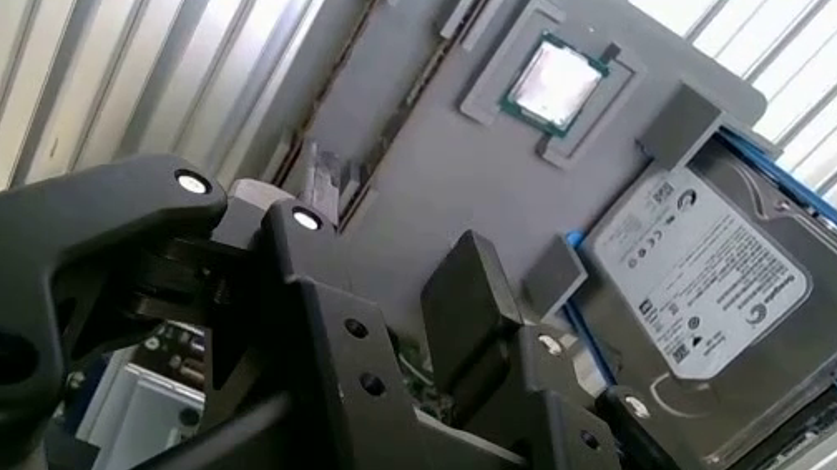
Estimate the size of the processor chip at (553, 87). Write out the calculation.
Actual span ≈ 3.5 cm
Edge pixels: (533, 121), (576, 52)
Span in pixels = √((576 − 533)² + (121 − 52)²) = 81 px
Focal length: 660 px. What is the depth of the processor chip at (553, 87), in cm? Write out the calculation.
Depth = focal length × actual span / span in pixels = 660 × 3.5 / 81 = 28.5 cm
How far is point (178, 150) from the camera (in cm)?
32.2
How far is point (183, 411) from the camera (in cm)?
31.8
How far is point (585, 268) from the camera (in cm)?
32.8
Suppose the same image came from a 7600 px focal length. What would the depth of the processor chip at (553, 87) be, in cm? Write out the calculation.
Depth = focal length × actual span / span in pixels = 7600 × 3.5 / 81 = 328.4 cm
